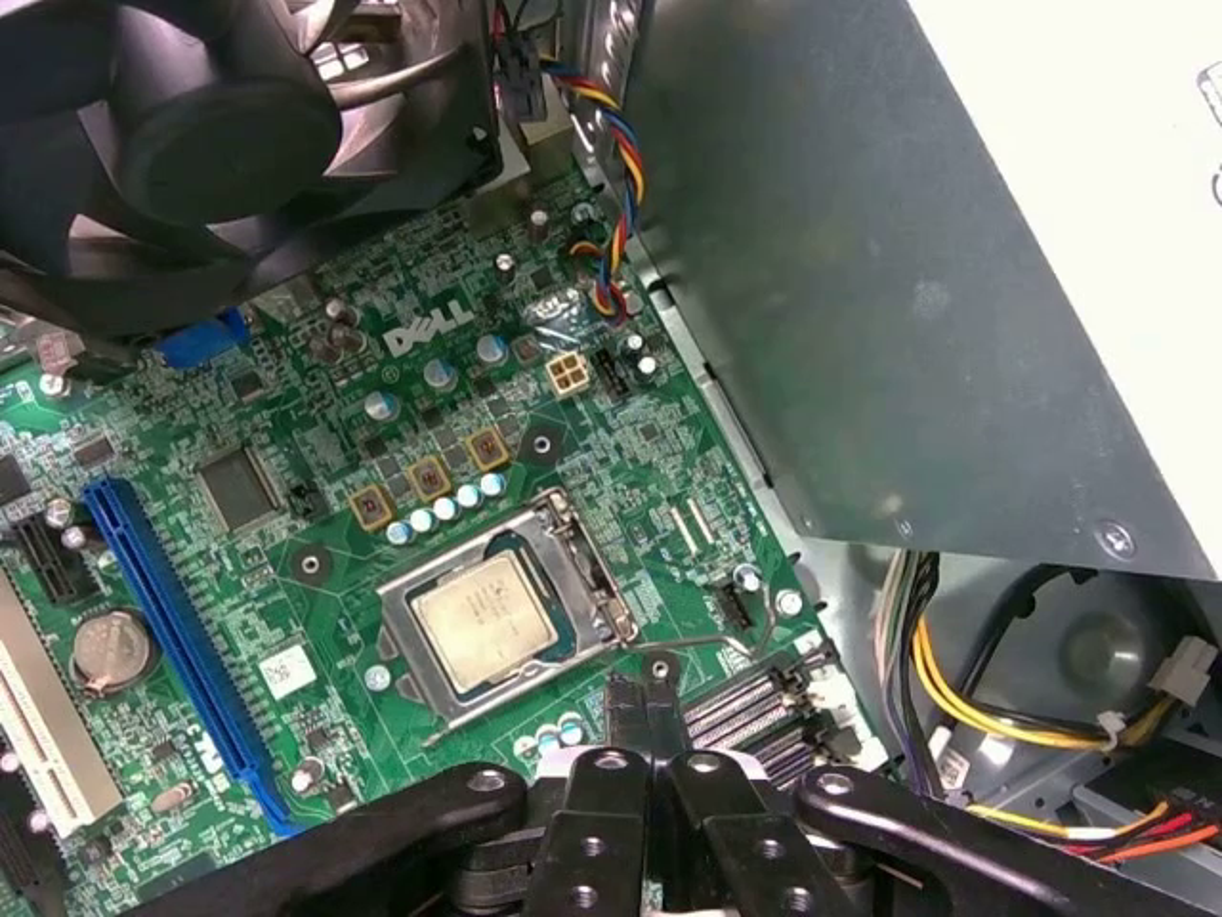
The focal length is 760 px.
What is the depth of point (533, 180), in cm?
21.8
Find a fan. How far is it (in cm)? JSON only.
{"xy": [188, 167], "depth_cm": 12.0}
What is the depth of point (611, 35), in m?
0.177
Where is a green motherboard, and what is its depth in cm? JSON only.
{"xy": [461, 367], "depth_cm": 22.5}
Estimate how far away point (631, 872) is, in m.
0.082
